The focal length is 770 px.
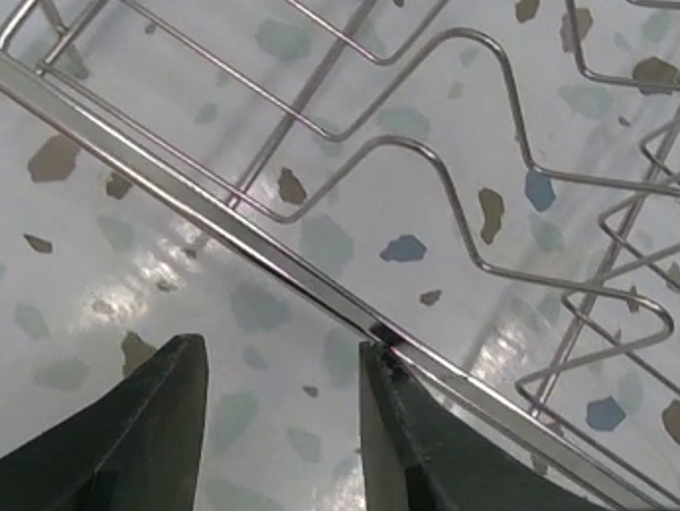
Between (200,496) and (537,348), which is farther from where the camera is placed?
(537,348)

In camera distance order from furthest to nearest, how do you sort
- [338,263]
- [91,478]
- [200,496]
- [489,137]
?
[489,137] > [338,263] > [200,496] > [91,478]

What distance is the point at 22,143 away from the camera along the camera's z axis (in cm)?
22.5

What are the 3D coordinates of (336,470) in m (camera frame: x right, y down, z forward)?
(-0.001, 0.066, 0.240)

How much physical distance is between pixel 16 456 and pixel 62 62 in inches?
6.77

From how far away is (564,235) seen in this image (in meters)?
0.274

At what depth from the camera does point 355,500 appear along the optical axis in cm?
24.1

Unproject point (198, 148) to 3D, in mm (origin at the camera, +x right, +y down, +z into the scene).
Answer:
(-45, -34, 241)

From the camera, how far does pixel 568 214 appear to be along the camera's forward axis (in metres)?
0.276

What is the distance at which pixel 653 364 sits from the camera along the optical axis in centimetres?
27.8

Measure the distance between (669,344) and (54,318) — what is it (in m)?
0.211

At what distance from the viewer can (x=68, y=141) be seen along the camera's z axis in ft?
0.750

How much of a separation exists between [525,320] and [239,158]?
0.365 feet

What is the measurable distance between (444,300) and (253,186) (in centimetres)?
7.4

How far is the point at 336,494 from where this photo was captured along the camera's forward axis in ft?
0.785

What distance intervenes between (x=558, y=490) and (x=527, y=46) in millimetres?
227

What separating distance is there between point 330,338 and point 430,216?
54 mm

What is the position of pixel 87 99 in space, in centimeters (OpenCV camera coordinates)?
(-7.7, -4.8, 23.2)

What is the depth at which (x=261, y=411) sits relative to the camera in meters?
0.236

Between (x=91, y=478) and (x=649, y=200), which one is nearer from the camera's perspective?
(x=91, y=478)

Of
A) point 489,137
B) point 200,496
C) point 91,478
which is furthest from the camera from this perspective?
point 489,137

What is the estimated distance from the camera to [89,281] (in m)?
0.226
